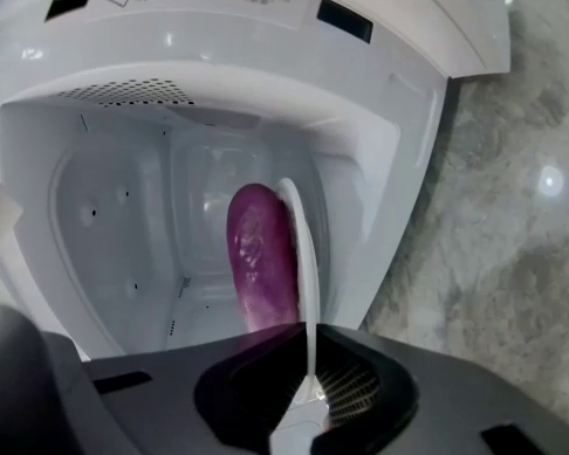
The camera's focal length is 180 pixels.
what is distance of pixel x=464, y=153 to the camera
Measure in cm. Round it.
6
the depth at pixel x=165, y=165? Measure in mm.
278
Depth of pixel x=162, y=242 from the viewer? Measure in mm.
297
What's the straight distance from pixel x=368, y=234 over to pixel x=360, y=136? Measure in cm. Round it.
5
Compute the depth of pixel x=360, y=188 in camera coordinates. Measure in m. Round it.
0.09
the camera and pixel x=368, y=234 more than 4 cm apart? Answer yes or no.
Yes
